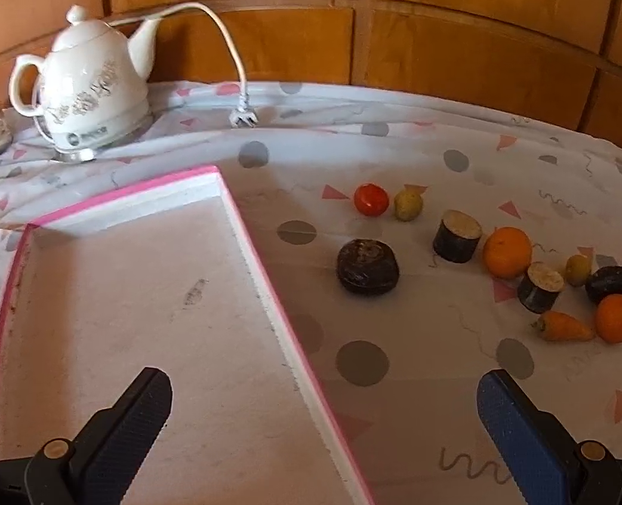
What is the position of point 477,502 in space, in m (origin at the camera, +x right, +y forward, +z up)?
(0.082, 0.137, -0.124)

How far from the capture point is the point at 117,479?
66 millimetres

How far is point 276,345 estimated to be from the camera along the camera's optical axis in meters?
0.205

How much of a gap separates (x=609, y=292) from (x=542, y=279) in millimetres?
66

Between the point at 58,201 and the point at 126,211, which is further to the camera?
the point at 58,201

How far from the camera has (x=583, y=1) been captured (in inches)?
12.55

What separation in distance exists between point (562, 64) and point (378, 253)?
0.458 meters

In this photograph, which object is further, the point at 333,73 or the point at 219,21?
the point at 333,73

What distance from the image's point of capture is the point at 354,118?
16.97 inches

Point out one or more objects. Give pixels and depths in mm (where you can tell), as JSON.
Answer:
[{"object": "pink-rimmed white tray", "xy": [261, 258]}, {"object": "small yellow-green fruit", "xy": [409, 205], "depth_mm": 292}, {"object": "dark round fruit", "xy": [367, 267], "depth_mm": 231}, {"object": "red tomato", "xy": [370, 199], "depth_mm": 292}, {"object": "white electric kettle", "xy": [88, 88], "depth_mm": 338}]

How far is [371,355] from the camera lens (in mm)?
204

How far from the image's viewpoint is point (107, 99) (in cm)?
35.9

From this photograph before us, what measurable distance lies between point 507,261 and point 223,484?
0.768 feet

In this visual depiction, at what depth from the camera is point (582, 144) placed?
1.442ft

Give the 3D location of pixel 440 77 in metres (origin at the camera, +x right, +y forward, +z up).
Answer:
(0.180, 0.452, 0.248)

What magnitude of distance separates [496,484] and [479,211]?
0.810 feet

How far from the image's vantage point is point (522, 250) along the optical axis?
0.239m

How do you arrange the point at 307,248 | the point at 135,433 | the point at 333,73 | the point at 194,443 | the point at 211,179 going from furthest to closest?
1. the point at 333,73
2. the point at 211,179
3. the point at 307,248
4. the point at 194,443
5. the point at 135,433
